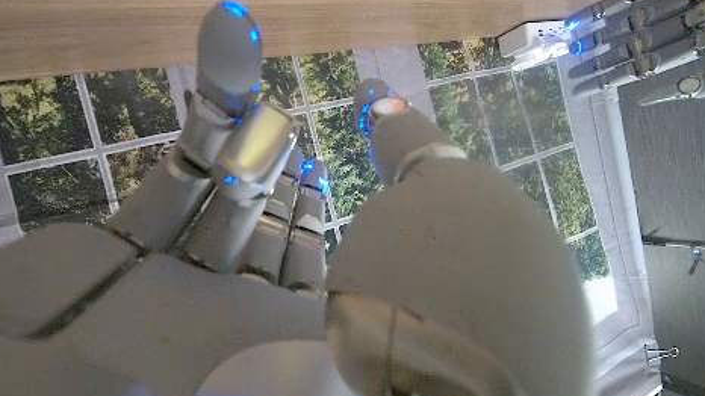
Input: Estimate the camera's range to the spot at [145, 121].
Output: 482 mm
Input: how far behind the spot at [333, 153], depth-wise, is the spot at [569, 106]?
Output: 259 mm
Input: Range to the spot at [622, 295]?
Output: 882 mm
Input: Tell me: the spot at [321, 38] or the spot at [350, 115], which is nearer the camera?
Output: the spot at [321, 38]
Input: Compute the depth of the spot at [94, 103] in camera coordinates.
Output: 456 mm
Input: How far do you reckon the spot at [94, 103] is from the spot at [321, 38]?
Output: 352 mm
